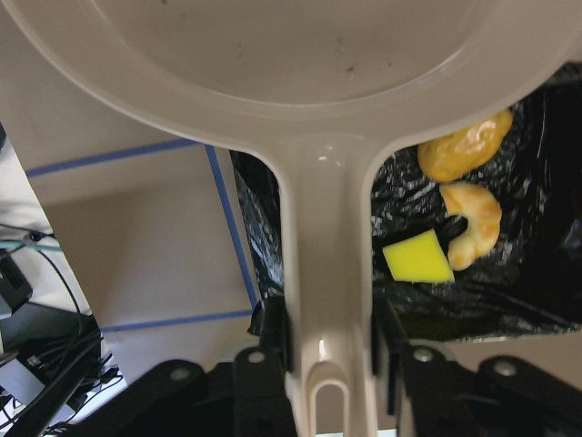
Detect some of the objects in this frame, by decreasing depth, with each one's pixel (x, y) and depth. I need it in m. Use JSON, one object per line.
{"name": "yellow sponge", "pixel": [420, 258], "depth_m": 0.441}
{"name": "black plastic bag", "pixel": [529, 283], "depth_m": 0.431}
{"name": "yellow potato", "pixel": [446, 158], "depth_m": 0.397}

